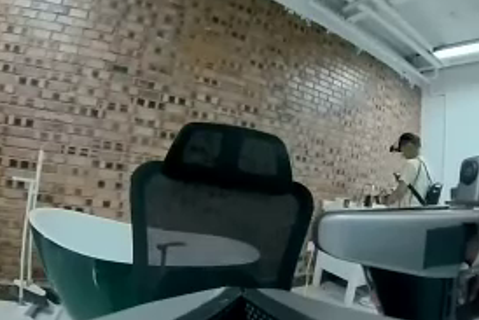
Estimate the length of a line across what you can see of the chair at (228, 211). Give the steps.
Actual size: about 50.5 cm
Edges: (132, 214), (312, 209)
Size in the image = sqrt((312 - 132)^2 + (214 - 209)^2) = 180 px
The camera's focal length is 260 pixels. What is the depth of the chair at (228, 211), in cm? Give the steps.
Depth = focal length * actual size / size in the image = 260 * 50.5 / 180 = 72.9 cm
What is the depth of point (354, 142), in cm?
250.0
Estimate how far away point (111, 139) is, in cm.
150.9
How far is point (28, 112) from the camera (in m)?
1.277
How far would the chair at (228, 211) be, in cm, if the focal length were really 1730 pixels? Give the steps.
Depth = focal length * actual size / size in the image = 1730 * 50.5 / 180 = 485.4 cm
